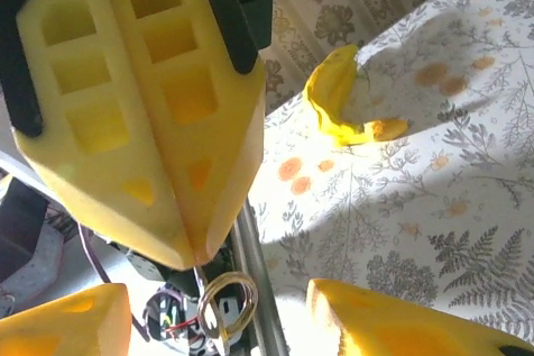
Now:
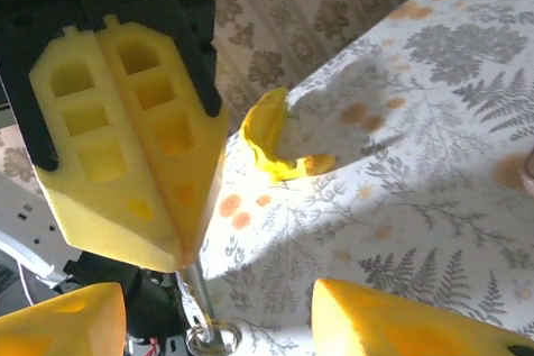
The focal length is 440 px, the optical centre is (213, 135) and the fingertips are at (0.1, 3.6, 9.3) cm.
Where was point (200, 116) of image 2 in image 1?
[227, 72]
